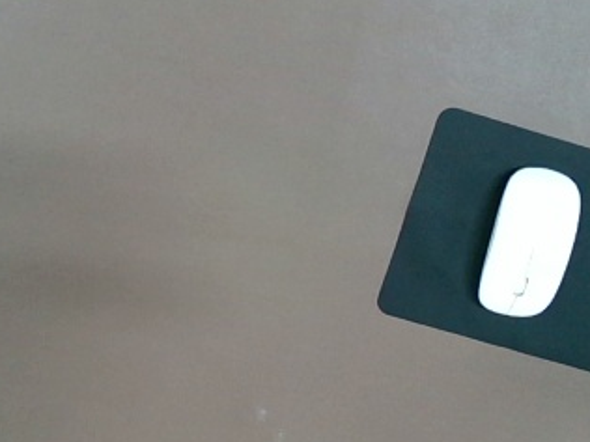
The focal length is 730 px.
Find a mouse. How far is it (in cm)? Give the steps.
Pixel: (536, 222)
Endpoints: (513, 315), (549, 171)
Size in the image = √((549 - 513)² + (315 - 171)²) = 148 px
Actual size ≈ 11.0 cm
Depth = focal length · actual size / size in the image = 730 · 11.0 / 148 = 54.3 cm
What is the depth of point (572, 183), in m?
0.521
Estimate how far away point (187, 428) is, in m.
0.576
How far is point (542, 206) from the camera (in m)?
0.518
